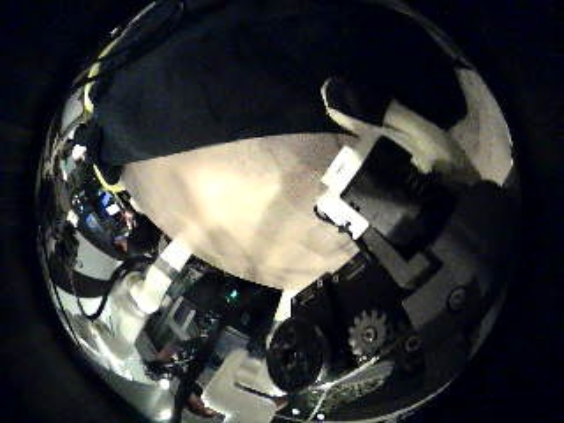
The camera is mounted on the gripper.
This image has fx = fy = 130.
What's the camera depth reading for the point at (x=191, y=240) (cm)?
Answer:
25.3 centimeters
Would you say the point at (x=263, y=251) or the point at (x=258, y=302) is farther from the camera?
Answer:
The point at (x=258, y=302)
For this image, determine the depth of the point at (x=164, y=263). Give it in cm.
Answer:
34.9 centimeters
